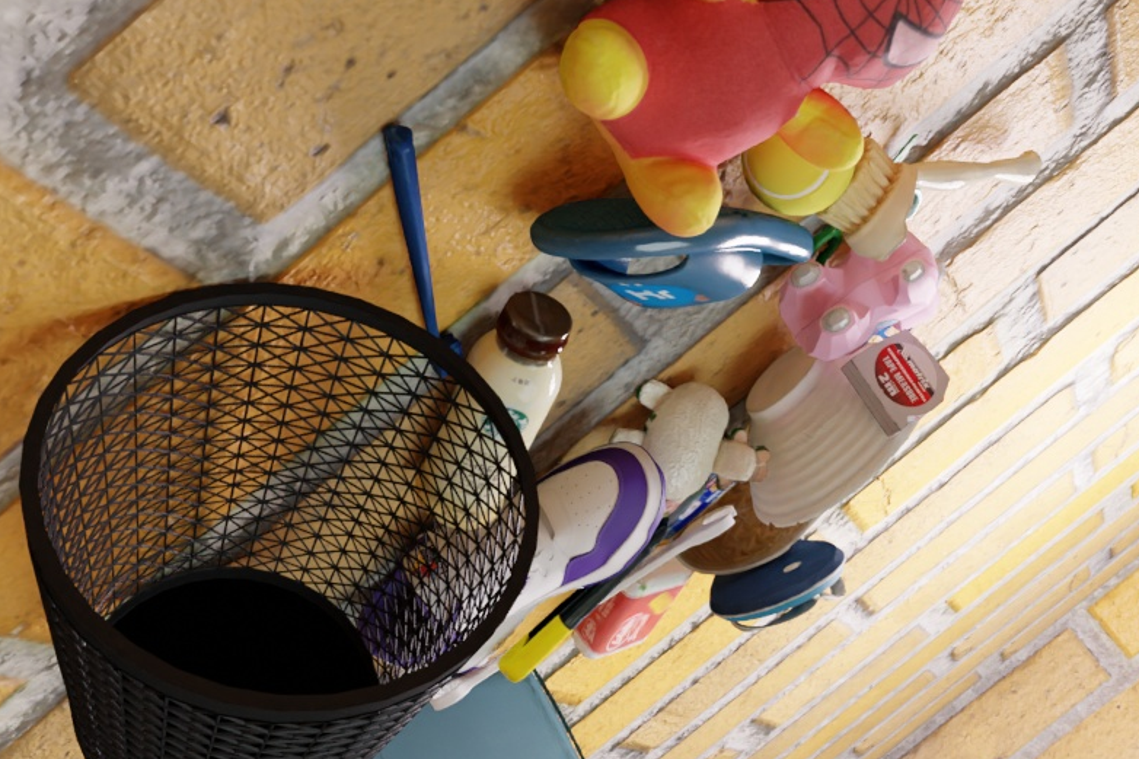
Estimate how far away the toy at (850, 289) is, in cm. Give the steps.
Edges: (786, 327), (936, 262)
Physical size across the view ≈ 11.5 cm
Size in pixels = √((936 - 786)² + (327 - 262)²) = 163 px
Focal length ≈ 1340 px
Distance = focal length × physical size / size in pixels = 1340 × 11.5 / 163 = 94.5 cm
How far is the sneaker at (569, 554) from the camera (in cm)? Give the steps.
Edges: (370, 646), (665, 478)
Physical size across the view ≈ 22.9 cm
Size in pixels = √((665 - 370)² + (646 - 478)²) = 339 px
Distance = focal length × physical size / size in pixels = 1340 × 22.9 / 339 = 90.5 cm
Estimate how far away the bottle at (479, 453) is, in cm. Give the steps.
Edges: (541, 292), (458, 524)
Physical size across the view ≈ 14.6 cm
Size in pixels = √((541 - 458)² + (524 - 292)²) = 246 px
Distance = focal length × physical size / size in pixels = 1340 × 14.6 / 246 = 79.5 cm
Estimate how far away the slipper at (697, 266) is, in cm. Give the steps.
Edges: (530, 229), (812, 257)
Physical size across the view ≈ 15.8 cm
Size in pixels = √((812 - 530)² + (257 - 229)²) = 283 px
Distance = focal length × physical size / size in pixels = 1340 × 15.8 / 283 = 74.8 cm
